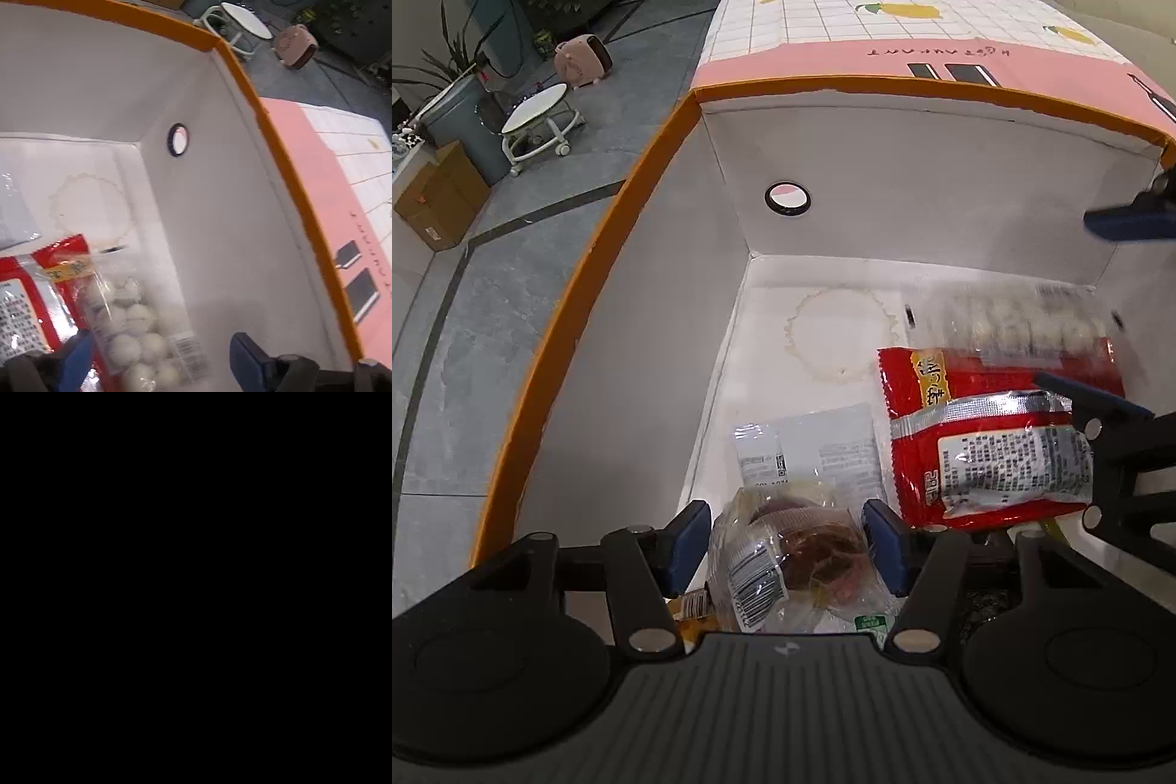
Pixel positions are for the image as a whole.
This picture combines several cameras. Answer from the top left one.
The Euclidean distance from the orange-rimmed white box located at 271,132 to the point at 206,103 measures 54 millimeters.
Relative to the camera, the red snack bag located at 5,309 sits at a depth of 145 millimeters.
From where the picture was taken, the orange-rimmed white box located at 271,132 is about 188 millimeters away.
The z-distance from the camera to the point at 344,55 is 3151 millimeters.
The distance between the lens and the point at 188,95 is 237 millimeters.
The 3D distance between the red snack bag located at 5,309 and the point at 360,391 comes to 149 millimeters.
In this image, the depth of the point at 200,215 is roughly 228 millimeters.
